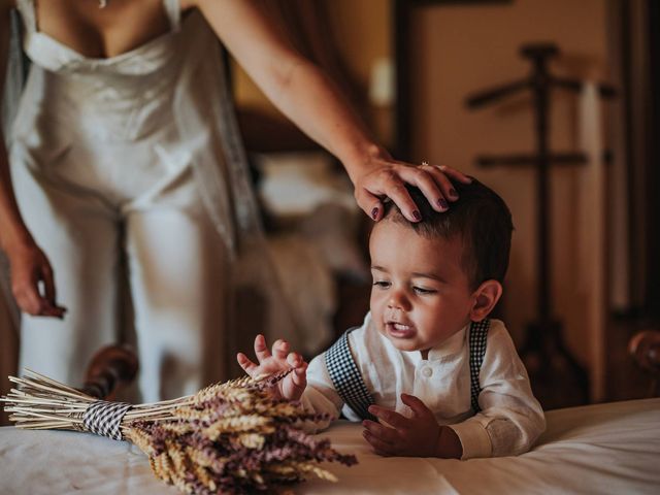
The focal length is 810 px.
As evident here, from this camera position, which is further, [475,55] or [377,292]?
[475,55]

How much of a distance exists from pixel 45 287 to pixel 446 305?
0.68 meters

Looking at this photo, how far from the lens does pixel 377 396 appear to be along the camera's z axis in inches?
44.6

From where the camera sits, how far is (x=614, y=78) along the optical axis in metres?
4.96

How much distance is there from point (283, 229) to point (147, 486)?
351 cm

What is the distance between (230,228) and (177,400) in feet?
2.76

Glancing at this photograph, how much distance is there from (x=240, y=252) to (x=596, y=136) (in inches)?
58.0

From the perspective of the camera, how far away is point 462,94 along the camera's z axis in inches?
163

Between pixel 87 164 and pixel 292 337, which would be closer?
pixel 87 164

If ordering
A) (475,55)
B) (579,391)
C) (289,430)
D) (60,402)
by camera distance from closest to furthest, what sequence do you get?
(289,430) < (60,402) < (579,391) < (475,55)

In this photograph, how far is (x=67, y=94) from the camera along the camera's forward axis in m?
1.62

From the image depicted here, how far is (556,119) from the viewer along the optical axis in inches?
164

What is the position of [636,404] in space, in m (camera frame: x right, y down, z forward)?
(0.44, 0.23, 1.17)

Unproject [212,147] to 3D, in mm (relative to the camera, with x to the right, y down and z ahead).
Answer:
(-252, -214, 1743)

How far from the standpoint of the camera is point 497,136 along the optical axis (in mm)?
4141

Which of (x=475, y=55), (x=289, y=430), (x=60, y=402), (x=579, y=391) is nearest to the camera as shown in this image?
(x=289, y=430)

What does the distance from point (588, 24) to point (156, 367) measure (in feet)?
10.6

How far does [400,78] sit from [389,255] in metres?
3.24

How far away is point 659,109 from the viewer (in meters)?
4.81

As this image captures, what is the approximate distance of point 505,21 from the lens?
4.09 meters

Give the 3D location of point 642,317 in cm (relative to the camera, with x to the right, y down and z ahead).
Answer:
(195, 43, 504)

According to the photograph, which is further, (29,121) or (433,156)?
(433,156)

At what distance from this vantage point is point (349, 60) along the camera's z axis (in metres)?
4.48
